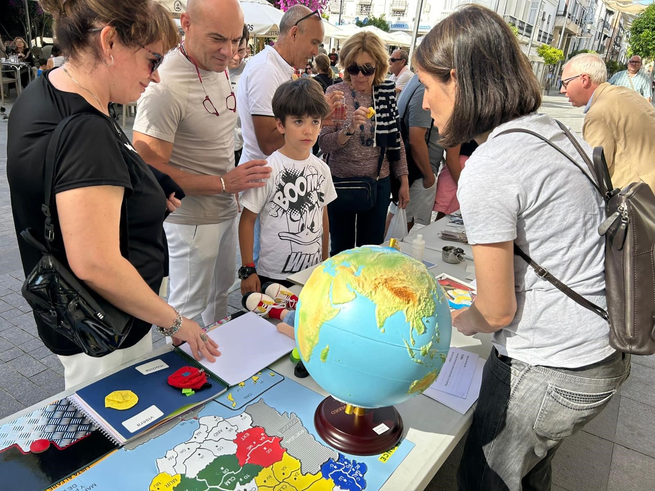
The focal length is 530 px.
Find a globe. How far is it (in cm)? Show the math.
Pixel: (373, 327)
Edge pixels: (356, 248), (389, 405)
Apparent span = sqrt((389 - 356)^2 + (405 - 248)^2) = 160 px
Actual span ≈ 27.8 cm
Depth = focal length * actual span / apparent span = 530 * 27.8 / 160 = 92.1 cm
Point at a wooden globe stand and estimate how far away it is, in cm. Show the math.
Pixel: (357, 427)
Edge pixels: (314, 420), (401, 435)
Apparent span = sqrt((401 - 314)^2 + (435 - 420)^2) = 88 px
Actual span ≈ 17.6 cm
Depth = focal length * actual span / apparent span = 530 * 17.6 / 88 = 106.0 cm
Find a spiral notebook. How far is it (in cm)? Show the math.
Pixel: (169, 401)
Edge pixels: (90, 418), (283, 334)
Apparent span = sqrt((283 - 90)^2 + (418 - 334)^2) = 210 px
Actual span ≈ 45.9 cm
Depth = focal length * actual span / apparent span = 530 * 45.9 / 210 = 115.8 cm
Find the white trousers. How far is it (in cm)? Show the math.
Pixel: (202, 267)
Edge pixels: (203, 225), (204, 323)
Apparent span = sqrt((204 - 203)^2 + (323 - 225)^2) = 98 px
Actual span ≈ 34.6 cm
Depth = focal length * actual span / apparent span = 530 * 34.6 / 98 = 187.1 cm
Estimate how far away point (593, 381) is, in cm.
105.8
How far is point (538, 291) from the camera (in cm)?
103.1
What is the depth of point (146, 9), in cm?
106.0
